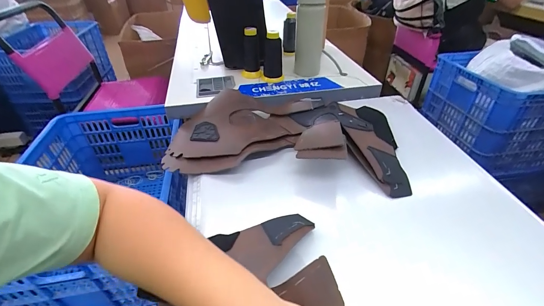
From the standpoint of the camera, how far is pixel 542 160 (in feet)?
3.365

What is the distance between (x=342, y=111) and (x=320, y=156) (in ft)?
0.607

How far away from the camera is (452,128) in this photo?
109.5cm

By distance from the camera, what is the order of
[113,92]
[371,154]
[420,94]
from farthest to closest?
[420,94] > [113,92] > [371,154]

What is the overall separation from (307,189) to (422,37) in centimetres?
133.6

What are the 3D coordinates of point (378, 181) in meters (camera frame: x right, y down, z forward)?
(0.174, 0.047, 0.448)

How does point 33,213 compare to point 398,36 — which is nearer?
point 33,213

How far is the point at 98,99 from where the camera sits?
1.382 meters

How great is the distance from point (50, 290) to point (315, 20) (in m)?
0.840

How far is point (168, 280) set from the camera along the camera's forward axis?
253 mm

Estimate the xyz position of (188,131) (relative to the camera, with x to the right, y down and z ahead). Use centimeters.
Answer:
(-17.3, -4.4, 57.3)

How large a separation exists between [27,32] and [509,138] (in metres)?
2.364

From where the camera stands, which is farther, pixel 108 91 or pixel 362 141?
pixel 108 91

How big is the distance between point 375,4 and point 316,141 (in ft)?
7.623

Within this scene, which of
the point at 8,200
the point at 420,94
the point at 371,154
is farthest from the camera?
the point at 420,94

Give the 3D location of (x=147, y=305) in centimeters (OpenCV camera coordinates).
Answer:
(-30.3, 37.1, 67.1)

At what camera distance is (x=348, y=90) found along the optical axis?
69.0 centimetres

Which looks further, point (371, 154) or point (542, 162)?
point (542, 162)

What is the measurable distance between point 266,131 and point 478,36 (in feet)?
4.608

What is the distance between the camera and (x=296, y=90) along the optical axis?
2.225ft

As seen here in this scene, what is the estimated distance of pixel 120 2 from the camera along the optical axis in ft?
7.650

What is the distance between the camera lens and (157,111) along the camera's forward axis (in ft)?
3.024

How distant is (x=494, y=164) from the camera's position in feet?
3.310
